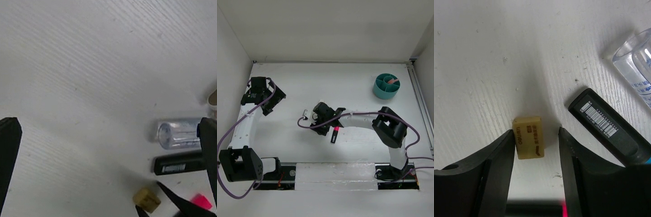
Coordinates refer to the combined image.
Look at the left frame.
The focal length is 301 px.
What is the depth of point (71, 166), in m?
0.333
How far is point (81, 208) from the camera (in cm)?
35.9
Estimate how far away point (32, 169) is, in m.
0.315
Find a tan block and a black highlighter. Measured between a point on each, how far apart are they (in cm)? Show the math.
Tan block: at (146, 197), depth ≈ 37.9 cm
Black highlighter: at (180, 165), depth ≈ 38.0 cm
Gap across the image ≈ 5.9 cm
Depth gap = 38.0 - 37.9 = 0.1 cm
Straight-line distance = √(gap across the image² + depth gap²) = √(5.9² + 0.1²) = 5.9 cm
